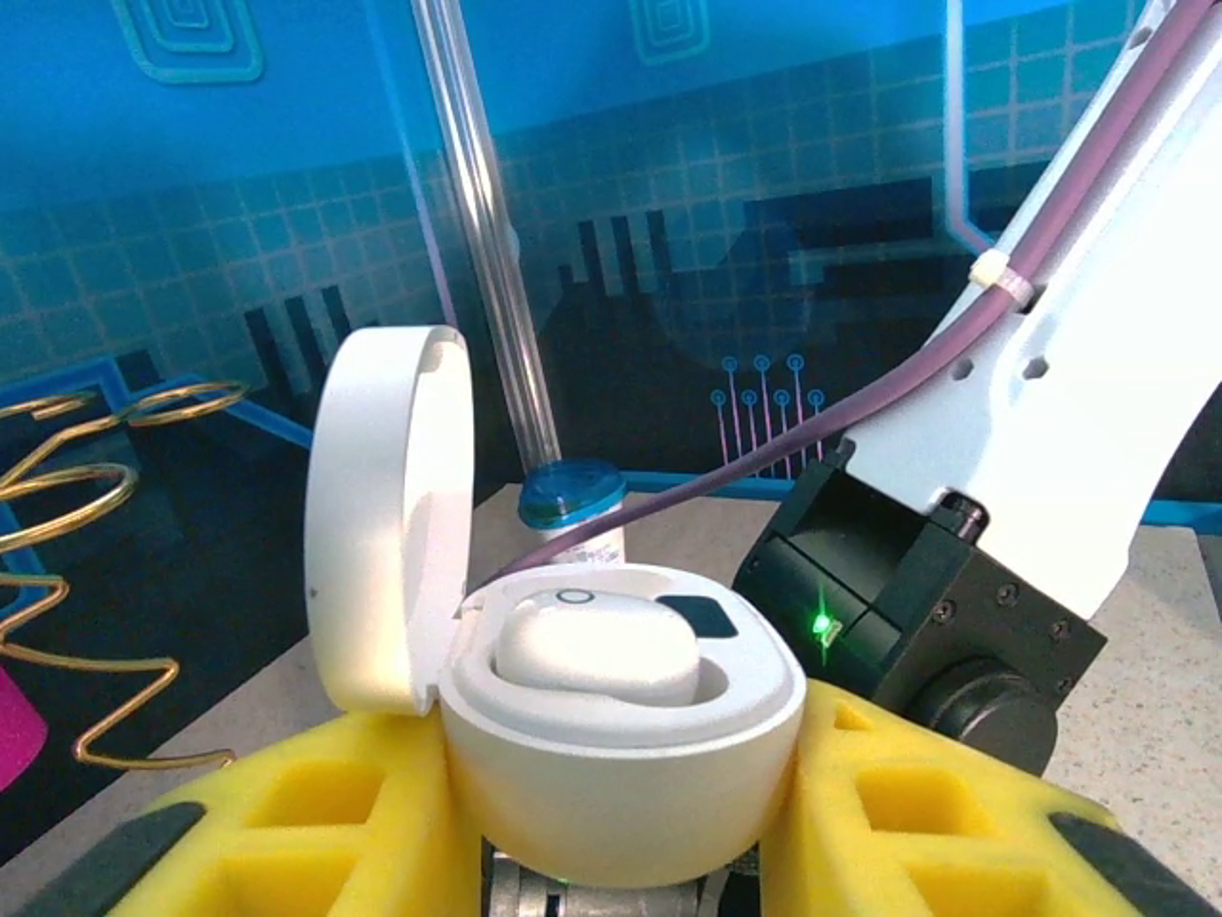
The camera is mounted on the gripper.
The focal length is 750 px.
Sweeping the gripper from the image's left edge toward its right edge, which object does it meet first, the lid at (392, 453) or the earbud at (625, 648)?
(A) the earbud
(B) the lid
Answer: B
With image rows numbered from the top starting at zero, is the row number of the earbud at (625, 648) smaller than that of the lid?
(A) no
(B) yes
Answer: A
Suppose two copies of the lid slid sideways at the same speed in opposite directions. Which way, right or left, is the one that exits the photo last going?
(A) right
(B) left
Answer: A
